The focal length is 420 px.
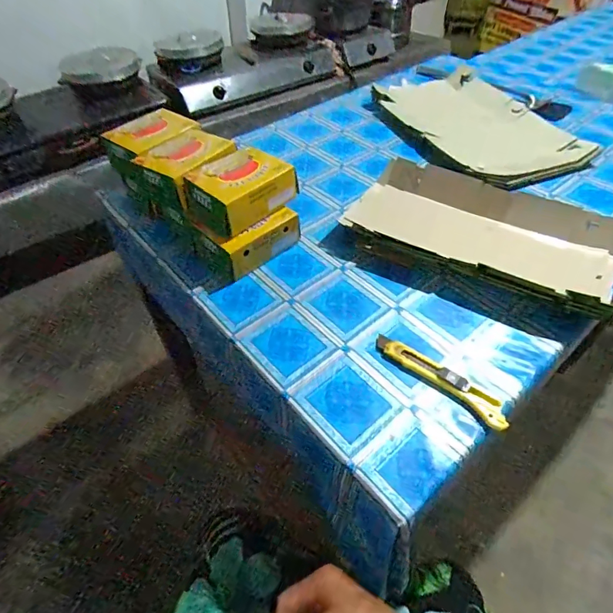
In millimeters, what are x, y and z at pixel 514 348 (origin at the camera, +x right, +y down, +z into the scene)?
(242, 49, 486)

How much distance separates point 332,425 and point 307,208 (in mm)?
358

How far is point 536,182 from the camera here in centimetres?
70.2

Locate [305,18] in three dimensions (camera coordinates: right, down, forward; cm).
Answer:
(-0.3, -114.1, 165.2)

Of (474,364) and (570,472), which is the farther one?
(570,472)

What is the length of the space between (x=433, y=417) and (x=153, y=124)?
0.570 metres

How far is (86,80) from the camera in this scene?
136.8cm

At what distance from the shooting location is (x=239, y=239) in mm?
542

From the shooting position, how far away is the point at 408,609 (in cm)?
54.7

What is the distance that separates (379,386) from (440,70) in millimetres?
861

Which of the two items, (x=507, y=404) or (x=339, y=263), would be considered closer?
(x=507, y=404)

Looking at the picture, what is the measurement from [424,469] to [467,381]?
0.350ft

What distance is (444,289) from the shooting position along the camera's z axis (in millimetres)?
538

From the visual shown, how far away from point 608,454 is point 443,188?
0.977 m

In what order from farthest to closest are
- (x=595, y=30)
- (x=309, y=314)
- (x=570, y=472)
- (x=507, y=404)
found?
1. (x=595, y=30)
2. (x=570, y=472)
3. (x=309, y=314)
4. (x=507, y=404)

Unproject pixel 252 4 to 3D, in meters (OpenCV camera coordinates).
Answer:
(-0.235, -1.306, 1.802)

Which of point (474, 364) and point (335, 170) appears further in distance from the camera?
point (335, 170)

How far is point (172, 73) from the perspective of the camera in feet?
5.275

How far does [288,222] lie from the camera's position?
581mm

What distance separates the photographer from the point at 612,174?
2.364ft

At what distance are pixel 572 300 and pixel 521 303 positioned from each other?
0.052m

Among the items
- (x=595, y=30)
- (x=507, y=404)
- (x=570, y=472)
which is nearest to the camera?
(x=507, y=404)

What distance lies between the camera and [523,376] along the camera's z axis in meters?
0.465
